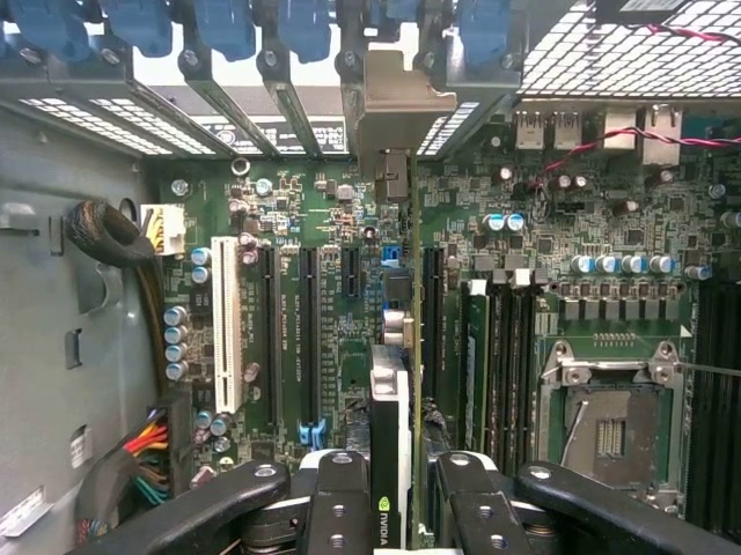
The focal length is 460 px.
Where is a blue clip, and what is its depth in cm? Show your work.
Location: (308, 22)
Opposite edges: (278, 31), (330, 31)
Size in the image = 330 − 278 = 52 px
True size ≈ 1.2 cm
Distance = focal length × true size / size in the image = 460 × 1.2 / 52 = 10.6 cm
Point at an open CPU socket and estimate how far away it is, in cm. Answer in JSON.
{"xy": [609, 427], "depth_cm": 23.8}
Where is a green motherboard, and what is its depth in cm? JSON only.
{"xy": [337, 312], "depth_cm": 23.2}
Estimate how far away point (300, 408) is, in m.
0.23
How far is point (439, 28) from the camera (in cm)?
11.5
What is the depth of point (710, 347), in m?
0.23
